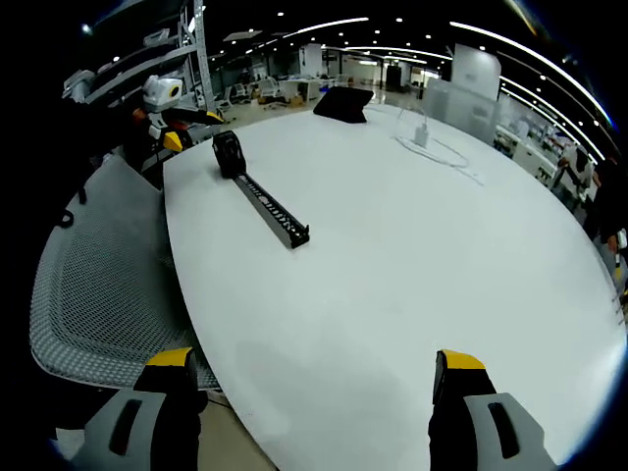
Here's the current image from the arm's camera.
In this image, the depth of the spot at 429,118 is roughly 73.3 cm.
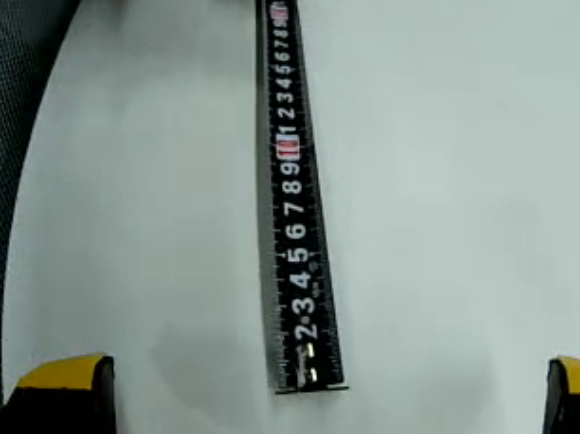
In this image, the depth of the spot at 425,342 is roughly 15.3 cm.
